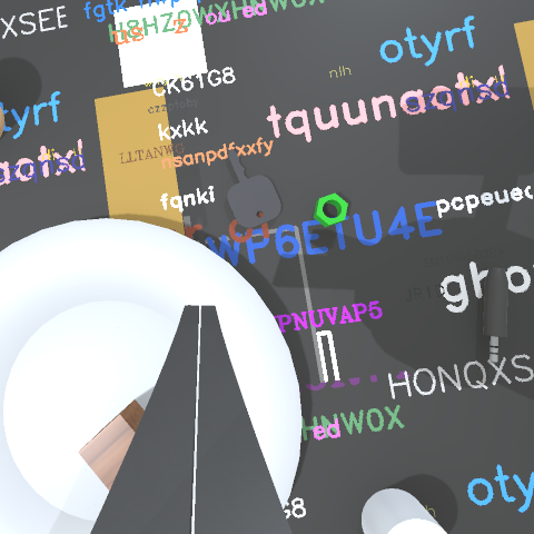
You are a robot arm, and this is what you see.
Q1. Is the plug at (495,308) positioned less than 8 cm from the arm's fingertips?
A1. No.

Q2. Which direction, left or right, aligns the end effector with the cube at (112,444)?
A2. Left.

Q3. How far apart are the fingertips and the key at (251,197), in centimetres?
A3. 12.5 cm.

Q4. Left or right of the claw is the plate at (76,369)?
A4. Left.

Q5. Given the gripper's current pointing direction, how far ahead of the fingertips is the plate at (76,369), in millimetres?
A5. 72 mm.

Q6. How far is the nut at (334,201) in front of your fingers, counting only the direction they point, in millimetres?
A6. 115 mm.

